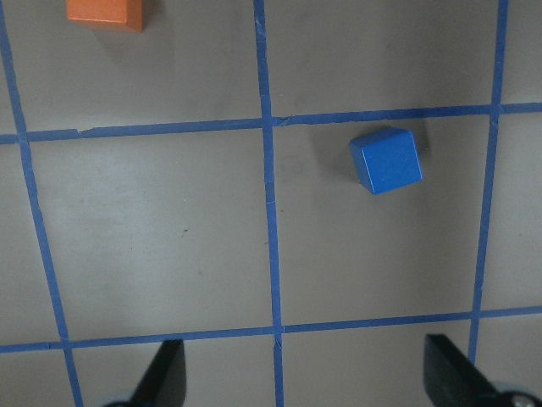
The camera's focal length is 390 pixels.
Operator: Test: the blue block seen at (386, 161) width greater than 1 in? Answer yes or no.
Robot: Yes
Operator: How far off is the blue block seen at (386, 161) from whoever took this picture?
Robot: 363 mm
